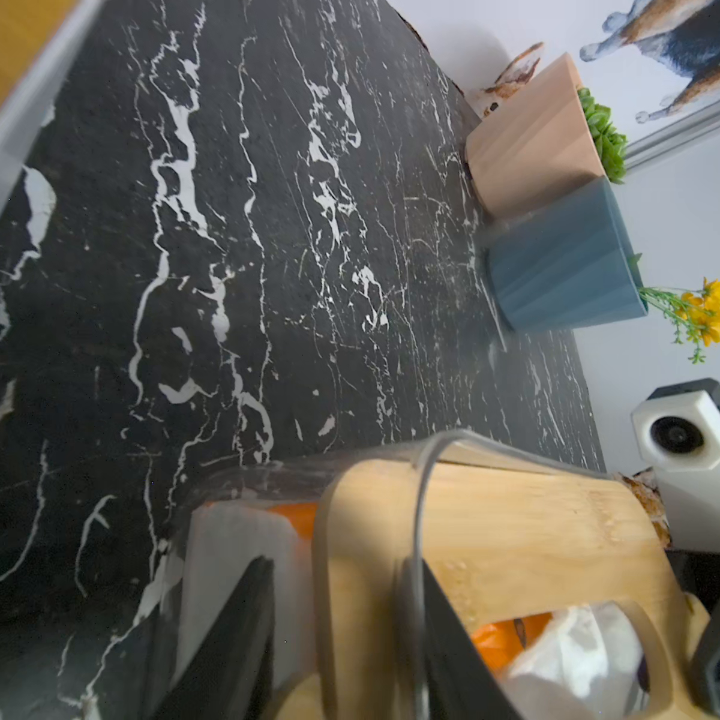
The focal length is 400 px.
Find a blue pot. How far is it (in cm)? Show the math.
Position in the image: (563, 273)
Edges: (544, 208), (579, 326)
Apparent size = √((579 - 544)² + (326 - 208)²) = 123 px
Actual size ≈ 11.7 cm
Depth = focal length × actual size / apparent size = 400 × 11.7 / 123 = 38.0 cm
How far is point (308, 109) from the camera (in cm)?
26.5
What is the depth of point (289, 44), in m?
0.27
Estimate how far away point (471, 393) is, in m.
0.34
